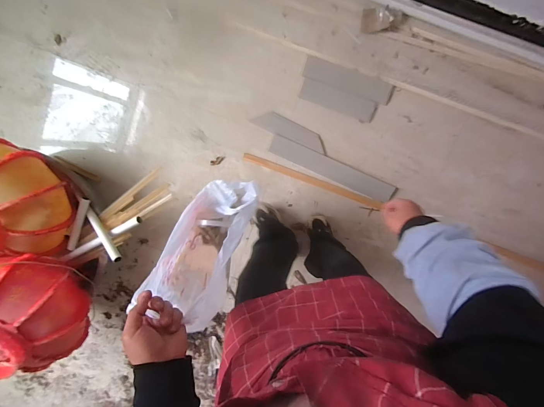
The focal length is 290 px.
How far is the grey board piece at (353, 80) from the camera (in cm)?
107.1
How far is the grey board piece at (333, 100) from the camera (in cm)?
108.9
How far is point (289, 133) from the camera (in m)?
1.104
